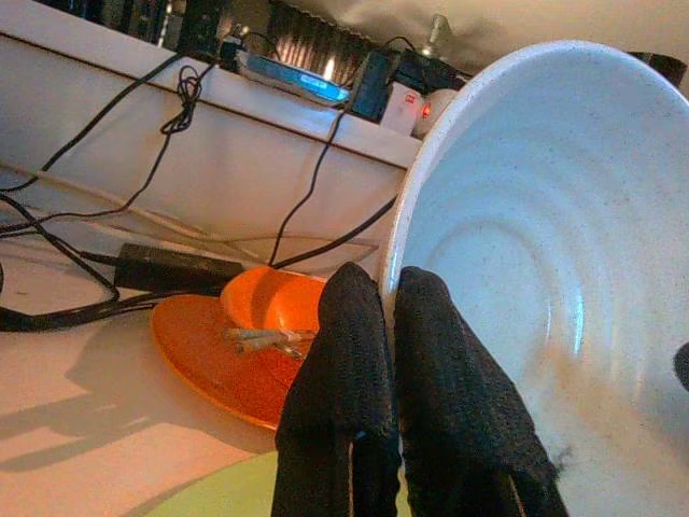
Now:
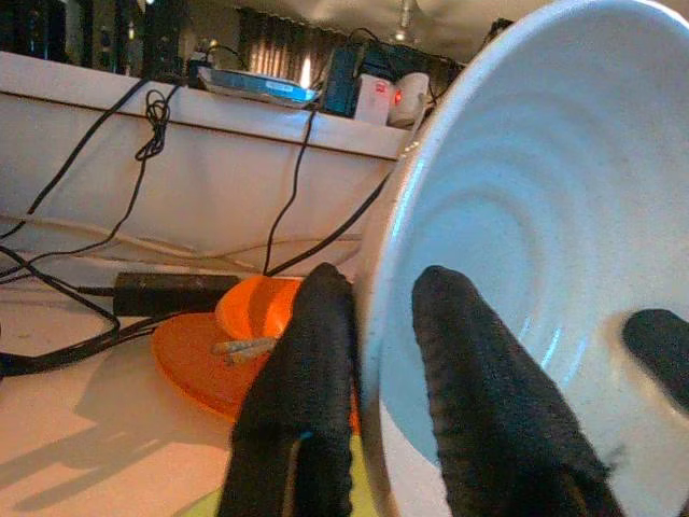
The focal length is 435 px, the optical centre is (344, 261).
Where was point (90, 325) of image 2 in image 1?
[90, 292]
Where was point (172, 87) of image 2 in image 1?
[207, 66]
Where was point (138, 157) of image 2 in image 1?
[163, 130]
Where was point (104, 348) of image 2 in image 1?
[103, 317]
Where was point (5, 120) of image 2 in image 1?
[34, 74]
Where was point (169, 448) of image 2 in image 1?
[159, 427]
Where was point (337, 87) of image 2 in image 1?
[368, 91]
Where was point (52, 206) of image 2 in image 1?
[67, 166]
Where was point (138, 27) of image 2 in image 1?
[178, 2]
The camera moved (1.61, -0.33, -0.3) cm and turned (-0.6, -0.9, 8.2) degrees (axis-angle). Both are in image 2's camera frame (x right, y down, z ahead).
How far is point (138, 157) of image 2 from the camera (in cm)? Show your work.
In image 1: (163, 130)
Lens distortion: small
Without the rotation = (163, 130) rotated by (0.6, 0.9, -8.2) degrees = (153, 153)
Parallax in x = 153 - 138 = 15 px
Pixels from centre = 153 - 344 = -191 px
Depth = (focal length × move right - pixels from centre × move ahead) / parallax = (435 × 1.61 - (-191) × (-0.3)) / 15 = (700.35 - 57.3) / 15 = 643.05 / 15 = 42.9 cm
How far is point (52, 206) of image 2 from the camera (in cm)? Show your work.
In image 1: (67, 166)
Lens distortion: small
Without the rotation = (67, 166) rotated by (0.6, 0.9, -8.2) degrees = (65, 202)
Parallax in x = 65 - 52 = 13 px
Pixels from centre = 65 - 344 = -279 px
Depth = (focal length × move right - pixels from centre × move ahead) / parallax = (435 × 1.61 - (-279) × (-0.3)) / 13 = (700.35 - 83.7) / 13 = 616.65 / 13 = 47.4 cm
